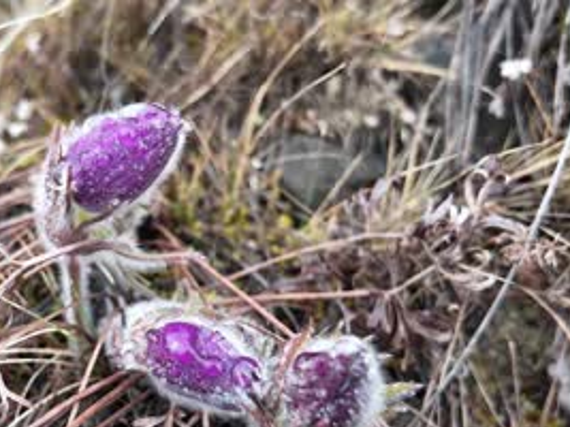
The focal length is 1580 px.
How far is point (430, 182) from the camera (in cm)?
51.7
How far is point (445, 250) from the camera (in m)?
0.478
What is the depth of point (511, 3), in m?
0.526
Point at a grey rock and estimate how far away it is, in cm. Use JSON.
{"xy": [323, 167], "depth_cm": 54.2}
